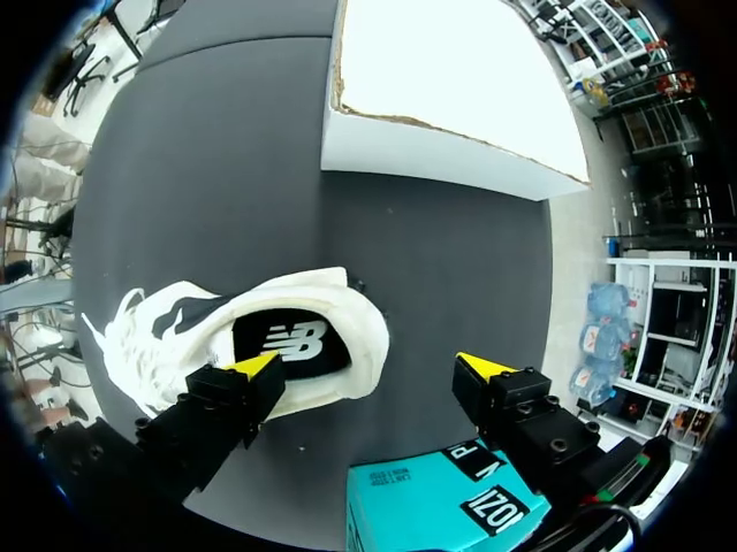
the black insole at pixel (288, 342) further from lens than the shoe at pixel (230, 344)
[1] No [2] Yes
2
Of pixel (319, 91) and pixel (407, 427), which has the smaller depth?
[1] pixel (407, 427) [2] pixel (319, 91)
2
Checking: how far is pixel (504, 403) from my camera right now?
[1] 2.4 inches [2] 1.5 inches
1
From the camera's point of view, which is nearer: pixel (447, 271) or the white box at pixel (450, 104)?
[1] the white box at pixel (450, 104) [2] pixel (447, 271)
1
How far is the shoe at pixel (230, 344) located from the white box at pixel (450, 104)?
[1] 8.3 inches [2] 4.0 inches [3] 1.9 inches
1
